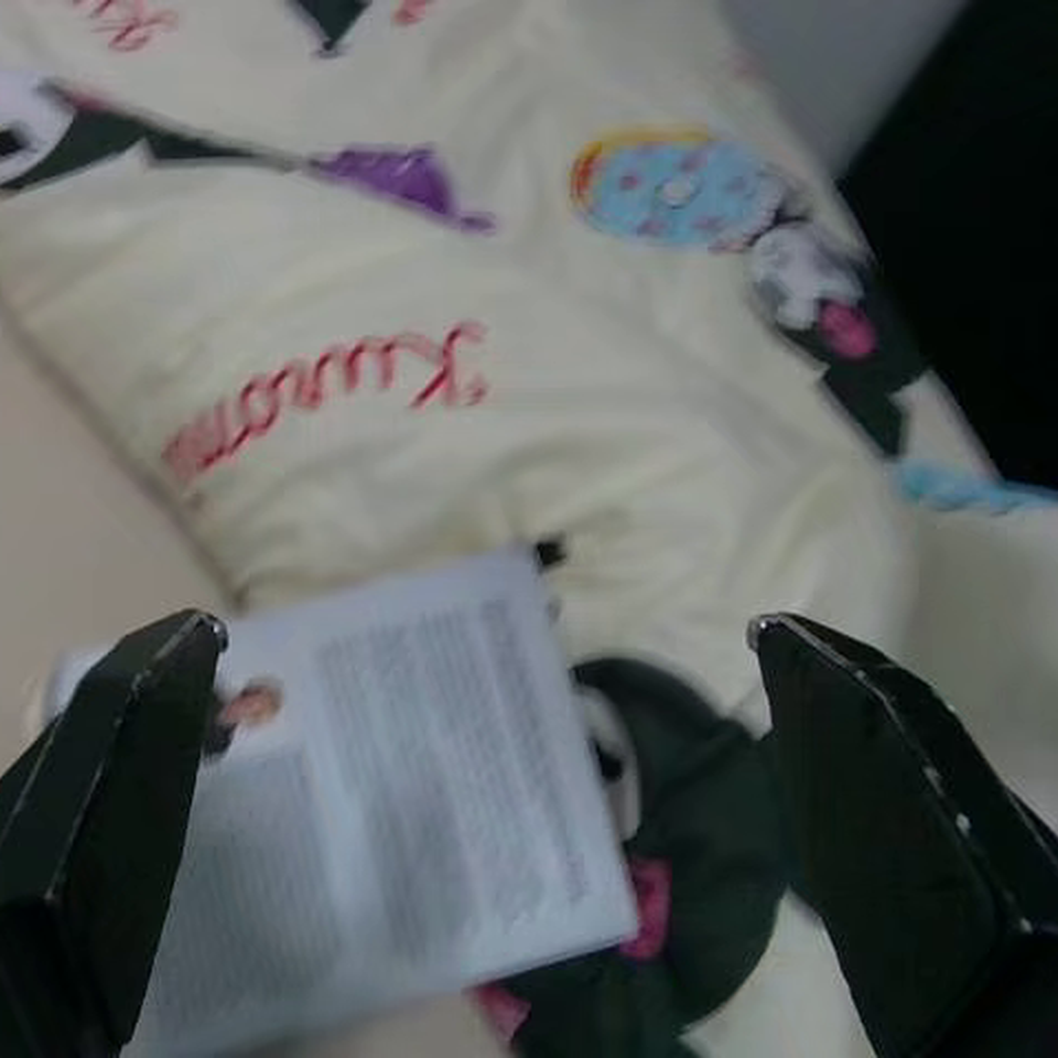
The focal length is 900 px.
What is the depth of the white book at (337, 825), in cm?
31.8
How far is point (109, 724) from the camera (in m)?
0.081
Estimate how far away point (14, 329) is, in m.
0.457
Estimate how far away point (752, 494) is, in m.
0.346
